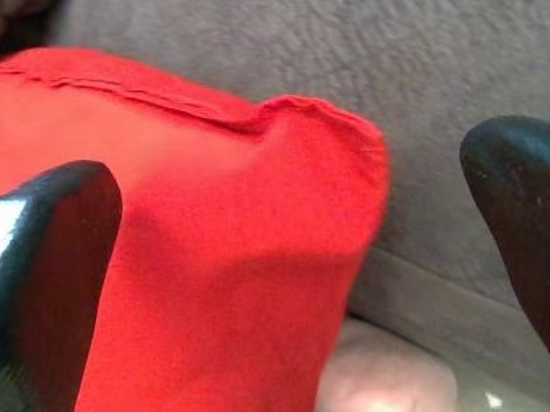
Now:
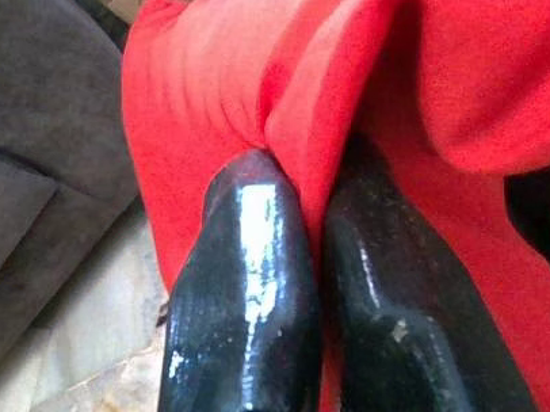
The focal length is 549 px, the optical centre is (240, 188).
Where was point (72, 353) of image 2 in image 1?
out of view
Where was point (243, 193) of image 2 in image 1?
moved
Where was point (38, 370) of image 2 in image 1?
out of view
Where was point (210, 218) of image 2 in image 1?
moved
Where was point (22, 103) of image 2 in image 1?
out of view
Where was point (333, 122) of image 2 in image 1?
moved
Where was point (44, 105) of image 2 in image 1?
out of view
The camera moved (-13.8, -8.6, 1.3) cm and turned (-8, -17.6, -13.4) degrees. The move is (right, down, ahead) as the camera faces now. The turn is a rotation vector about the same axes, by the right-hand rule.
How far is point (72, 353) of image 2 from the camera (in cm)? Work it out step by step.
Match in image 1: out of view, so can't triangulate
Estimated depth: about 102.0 cm
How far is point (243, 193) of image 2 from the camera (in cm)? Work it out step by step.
Match in image 1: it moved, so can't triangulate
Estimated depth: about 6.8 cm
